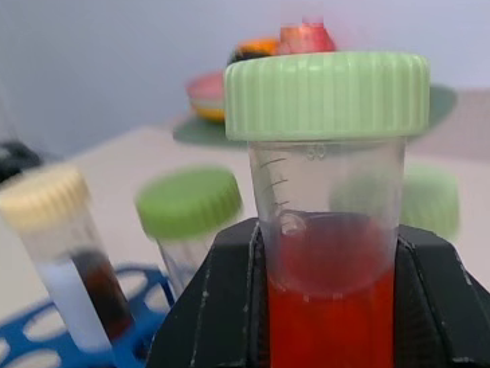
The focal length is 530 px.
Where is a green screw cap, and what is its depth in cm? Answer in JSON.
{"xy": [189, 203], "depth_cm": 16.1}
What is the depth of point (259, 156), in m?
0.080
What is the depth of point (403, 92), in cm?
7.2
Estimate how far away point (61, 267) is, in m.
0.202
